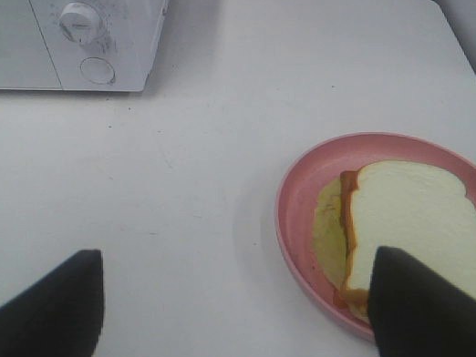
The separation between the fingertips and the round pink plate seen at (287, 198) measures 12 inches.
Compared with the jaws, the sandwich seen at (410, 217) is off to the right.
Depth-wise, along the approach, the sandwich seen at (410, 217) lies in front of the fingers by 9 inches.
